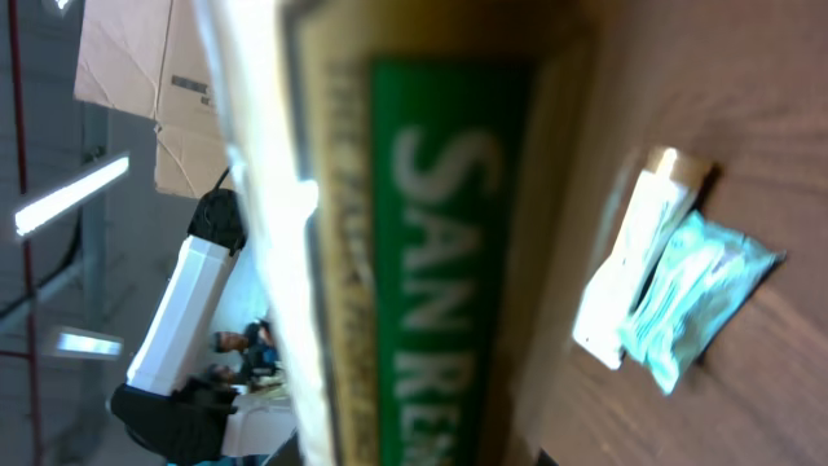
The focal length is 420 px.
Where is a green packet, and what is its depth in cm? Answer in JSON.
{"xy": [714, 264], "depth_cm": 30.7}
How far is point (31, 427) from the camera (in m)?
4.097
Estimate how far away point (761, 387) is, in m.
0.281
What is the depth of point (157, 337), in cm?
47.2
